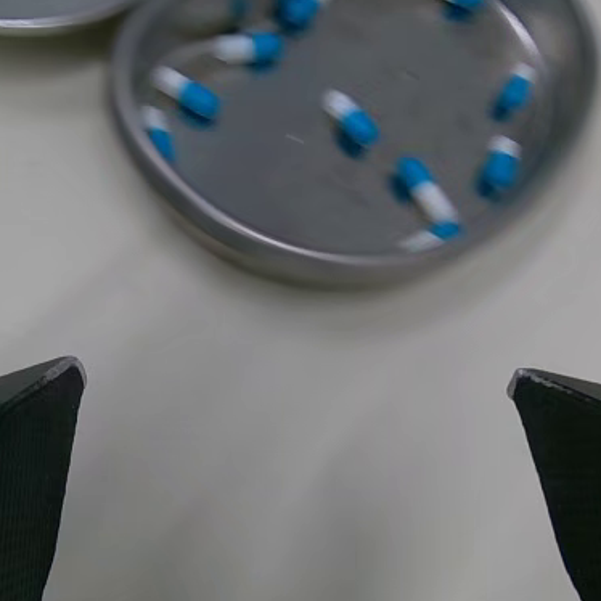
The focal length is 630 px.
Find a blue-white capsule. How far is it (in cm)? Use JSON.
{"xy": [196, 100], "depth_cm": 18.7}
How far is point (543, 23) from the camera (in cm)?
22.7
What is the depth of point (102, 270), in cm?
16.9
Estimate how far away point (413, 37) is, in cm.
23.0
